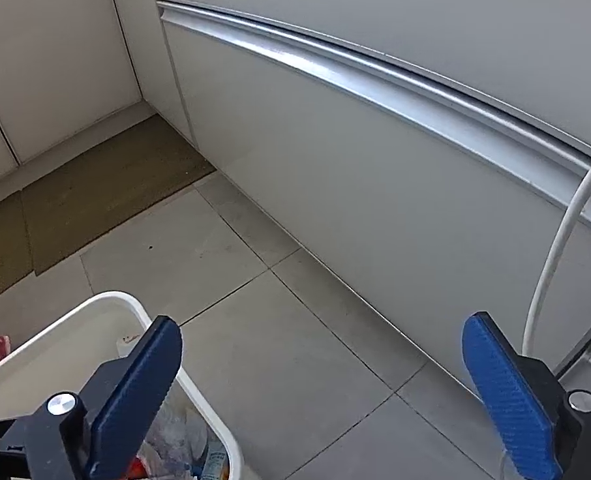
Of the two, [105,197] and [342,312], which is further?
[105,197]

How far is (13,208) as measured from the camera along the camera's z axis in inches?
35.57

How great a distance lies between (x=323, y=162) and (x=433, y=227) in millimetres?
142

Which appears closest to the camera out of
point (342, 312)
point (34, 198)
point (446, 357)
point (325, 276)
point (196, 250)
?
point (446, 357)

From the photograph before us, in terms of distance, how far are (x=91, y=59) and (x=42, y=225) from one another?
1.424ft

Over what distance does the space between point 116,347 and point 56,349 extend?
0.061 m

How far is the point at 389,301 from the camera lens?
45.3cm

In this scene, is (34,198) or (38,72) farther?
(34,198)

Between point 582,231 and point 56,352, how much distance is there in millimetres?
428

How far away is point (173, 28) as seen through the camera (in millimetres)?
559

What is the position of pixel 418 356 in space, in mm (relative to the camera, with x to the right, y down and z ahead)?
(172, 167, 535)

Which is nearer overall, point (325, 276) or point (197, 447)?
point (197, 447)

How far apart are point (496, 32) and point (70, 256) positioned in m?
0.836

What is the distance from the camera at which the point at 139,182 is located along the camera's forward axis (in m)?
0.890

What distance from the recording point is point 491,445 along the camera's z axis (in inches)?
16.75

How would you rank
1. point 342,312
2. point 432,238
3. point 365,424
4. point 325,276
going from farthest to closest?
point 325,276 → point 342,312 → point 365,424 → point 432,238

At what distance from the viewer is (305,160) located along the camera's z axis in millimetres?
435

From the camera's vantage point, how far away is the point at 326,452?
46.4 centimetres

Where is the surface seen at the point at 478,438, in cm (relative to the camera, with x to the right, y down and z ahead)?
(23.1, 26.3, 43.7)

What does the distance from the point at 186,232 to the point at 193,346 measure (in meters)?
0.250

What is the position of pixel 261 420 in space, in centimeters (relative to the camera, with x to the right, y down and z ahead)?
(-4.8, 24.4, 50.5)

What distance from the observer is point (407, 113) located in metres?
0.264

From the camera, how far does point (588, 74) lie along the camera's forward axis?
0.144 m
